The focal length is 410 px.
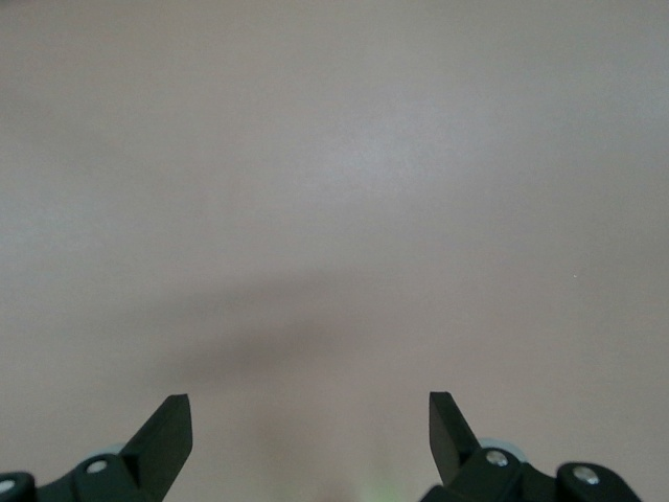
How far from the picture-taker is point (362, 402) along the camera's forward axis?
664mm

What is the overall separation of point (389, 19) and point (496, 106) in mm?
214

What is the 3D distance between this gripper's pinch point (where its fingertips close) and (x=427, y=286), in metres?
0.510

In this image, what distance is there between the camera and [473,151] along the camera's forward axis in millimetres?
633

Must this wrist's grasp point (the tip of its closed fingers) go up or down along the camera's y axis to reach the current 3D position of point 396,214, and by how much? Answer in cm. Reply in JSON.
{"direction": "up", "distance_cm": 11.9}

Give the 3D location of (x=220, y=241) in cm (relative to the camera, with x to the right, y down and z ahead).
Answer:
(-18.8, -1.9, 64.9)

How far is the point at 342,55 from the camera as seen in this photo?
627 mm

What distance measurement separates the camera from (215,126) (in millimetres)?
635

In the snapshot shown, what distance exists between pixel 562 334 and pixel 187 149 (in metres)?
0.672

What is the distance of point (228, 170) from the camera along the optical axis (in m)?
0.640

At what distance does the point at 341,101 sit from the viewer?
631 mm

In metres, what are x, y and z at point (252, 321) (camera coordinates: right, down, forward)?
(-0.137, 0.112, 0.656)

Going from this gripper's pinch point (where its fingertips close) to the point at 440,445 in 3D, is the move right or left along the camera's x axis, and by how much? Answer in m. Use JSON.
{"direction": "right", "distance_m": 0.045}

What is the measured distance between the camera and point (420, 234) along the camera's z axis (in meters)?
0.644

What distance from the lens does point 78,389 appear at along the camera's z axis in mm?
653

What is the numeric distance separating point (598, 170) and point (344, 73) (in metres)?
0.428

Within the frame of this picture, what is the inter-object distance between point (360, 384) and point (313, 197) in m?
0.314

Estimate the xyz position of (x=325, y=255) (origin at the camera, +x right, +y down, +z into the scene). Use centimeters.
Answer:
(-1.8, 0.5, 64.9)

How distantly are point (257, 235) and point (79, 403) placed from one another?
400 millimetres

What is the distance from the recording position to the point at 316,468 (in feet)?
2.200

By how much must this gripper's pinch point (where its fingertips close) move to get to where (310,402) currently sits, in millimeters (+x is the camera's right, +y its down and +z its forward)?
(-32, 187, 502)

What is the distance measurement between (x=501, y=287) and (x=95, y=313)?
65.6 cm
